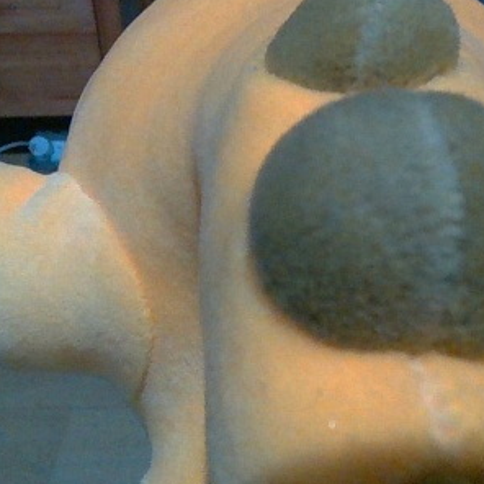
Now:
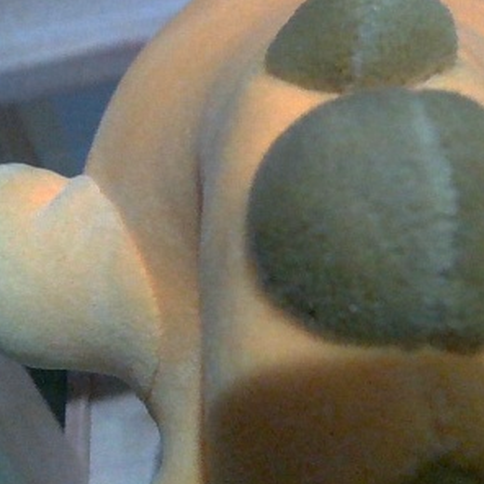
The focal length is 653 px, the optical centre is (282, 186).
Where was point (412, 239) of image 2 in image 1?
moved
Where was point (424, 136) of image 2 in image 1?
moved
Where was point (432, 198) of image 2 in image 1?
moved
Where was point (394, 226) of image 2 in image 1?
moved
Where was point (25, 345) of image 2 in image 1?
moved
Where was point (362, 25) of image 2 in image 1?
moved
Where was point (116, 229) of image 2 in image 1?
moved
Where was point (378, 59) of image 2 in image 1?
moved
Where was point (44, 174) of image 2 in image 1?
moved
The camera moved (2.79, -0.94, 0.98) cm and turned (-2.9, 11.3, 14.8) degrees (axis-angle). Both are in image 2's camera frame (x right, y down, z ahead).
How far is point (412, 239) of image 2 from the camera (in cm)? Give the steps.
Match in image 1: it moved, so can't triangulate
Depth by eye ≈ 5.2 cm
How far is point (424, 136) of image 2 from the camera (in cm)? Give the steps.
Match in image 1: it moved, so can't triangulate
Depth by eye ≈ 5.5 cm
